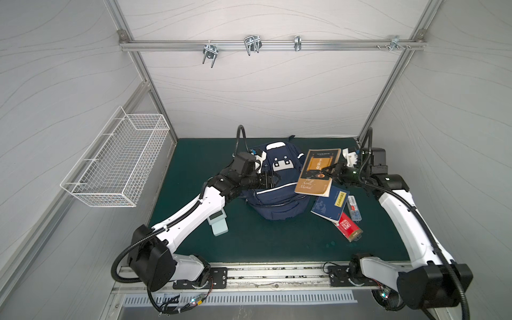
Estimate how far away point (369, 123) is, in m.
1.162
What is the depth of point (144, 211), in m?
0.940
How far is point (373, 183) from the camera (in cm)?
54.4
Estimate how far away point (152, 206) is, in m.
1.000
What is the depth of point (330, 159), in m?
0.775
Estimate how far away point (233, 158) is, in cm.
59.9
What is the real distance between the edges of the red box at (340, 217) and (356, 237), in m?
0.100
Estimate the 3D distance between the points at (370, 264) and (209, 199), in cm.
54.1
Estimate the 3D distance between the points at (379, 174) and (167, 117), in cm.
107.9
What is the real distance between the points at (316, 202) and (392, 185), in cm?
46.4
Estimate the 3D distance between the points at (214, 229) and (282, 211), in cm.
31.2
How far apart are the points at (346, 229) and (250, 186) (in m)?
0.522
